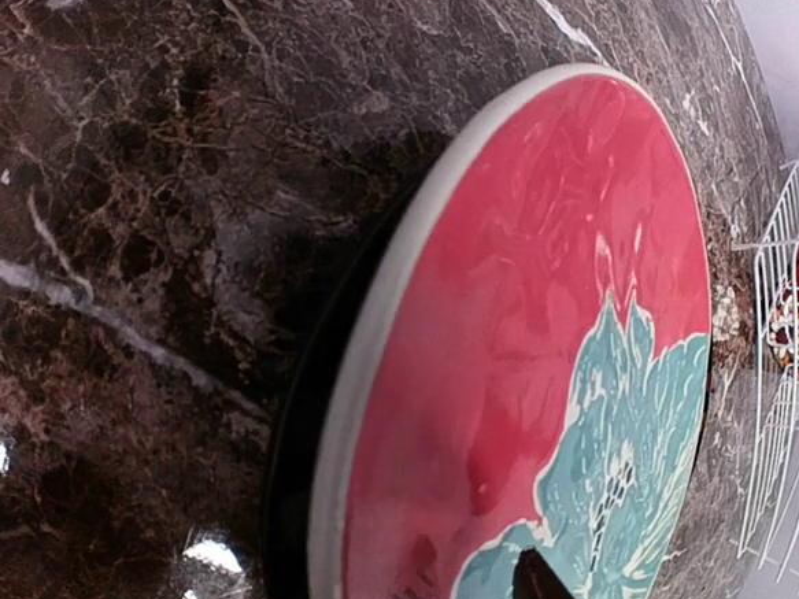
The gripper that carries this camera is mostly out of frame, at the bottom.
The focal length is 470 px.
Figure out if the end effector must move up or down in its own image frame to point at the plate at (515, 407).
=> up
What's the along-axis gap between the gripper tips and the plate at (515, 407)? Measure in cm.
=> 3.4
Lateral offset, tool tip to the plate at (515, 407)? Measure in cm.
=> right by 2.0
